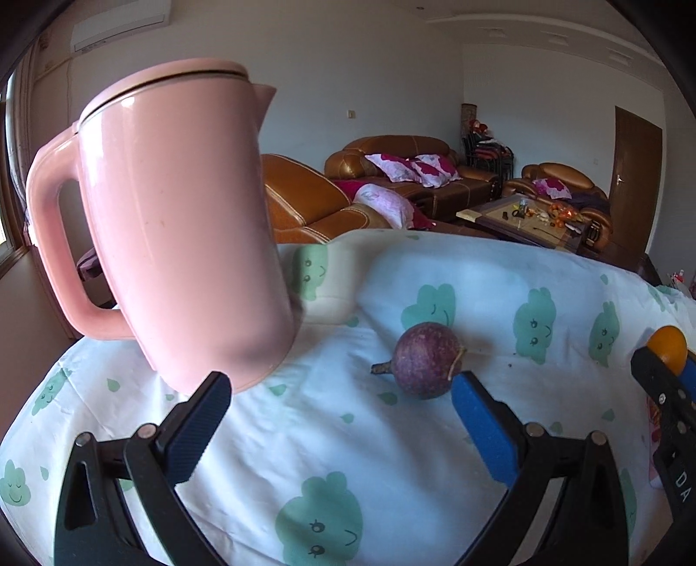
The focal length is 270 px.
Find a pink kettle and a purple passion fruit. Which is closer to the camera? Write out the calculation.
Pink kettle: pixel (174, 227), depth ≈ 11.1 cm
Purple passion fruit: pixel (427, 360), depth ≈ 14.3 cm
Comparison: 11.1 < 14.3
Answer: pink kettle
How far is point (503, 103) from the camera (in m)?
2.708
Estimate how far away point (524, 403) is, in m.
0.148
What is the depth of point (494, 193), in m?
2.779
